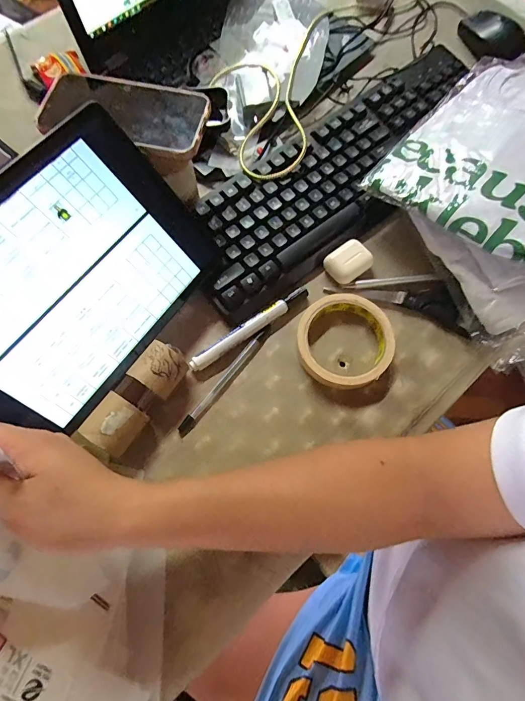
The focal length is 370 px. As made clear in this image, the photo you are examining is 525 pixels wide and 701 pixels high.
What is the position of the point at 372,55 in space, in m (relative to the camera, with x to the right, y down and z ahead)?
(0.152, -0.408, 0.514)

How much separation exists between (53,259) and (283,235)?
8.72 inches

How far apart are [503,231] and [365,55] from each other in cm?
34.3

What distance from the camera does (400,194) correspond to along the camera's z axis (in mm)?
372

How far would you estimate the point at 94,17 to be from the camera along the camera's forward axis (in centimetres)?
44.0

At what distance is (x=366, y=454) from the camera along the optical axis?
0.925 feet

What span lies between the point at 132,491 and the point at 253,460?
4.95 inches

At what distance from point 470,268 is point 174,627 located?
16.34 inches

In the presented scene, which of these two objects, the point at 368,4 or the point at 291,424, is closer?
the point at 291,424

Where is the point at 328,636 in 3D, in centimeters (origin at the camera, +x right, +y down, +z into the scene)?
(8.4, 36.2, 47.1)

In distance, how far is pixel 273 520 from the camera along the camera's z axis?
0.26m

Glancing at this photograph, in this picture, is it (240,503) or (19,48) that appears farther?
(19,48)

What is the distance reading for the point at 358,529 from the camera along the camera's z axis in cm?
27.3

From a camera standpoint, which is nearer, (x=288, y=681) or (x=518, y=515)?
(x=518, y=515)

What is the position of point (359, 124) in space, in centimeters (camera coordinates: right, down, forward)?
(11.5, -26.7, 43.8)

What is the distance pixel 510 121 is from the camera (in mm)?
378

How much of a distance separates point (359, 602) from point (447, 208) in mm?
477

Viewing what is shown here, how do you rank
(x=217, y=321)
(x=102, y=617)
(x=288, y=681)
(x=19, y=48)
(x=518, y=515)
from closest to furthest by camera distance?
(x=518, y=515) → (x=102, y=617) → (x=217, y=321) → (x=288, y=681) → (x=19, y=48)

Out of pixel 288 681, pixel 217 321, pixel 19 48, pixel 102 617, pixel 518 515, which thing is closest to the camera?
pixel 518 515

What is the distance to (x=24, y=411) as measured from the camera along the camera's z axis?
11.38 inches

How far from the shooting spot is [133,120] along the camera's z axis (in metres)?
0.33

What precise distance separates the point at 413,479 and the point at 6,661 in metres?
0.33

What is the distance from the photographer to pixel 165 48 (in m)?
0.48
